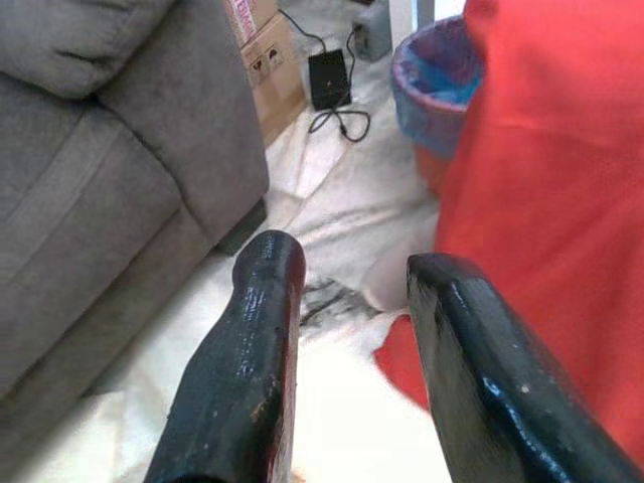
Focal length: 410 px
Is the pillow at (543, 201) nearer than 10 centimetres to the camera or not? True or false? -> false
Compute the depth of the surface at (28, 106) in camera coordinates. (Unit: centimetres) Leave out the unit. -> 48.0
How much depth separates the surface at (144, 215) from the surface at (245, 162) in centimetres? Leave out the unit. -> 14.1
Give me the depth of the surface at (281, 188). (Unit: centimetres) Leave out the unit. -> 89.7
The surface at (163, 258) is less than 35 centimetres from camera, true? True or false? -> false
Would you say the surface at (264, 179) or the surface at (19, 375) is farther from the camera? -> surface at (264, 179)
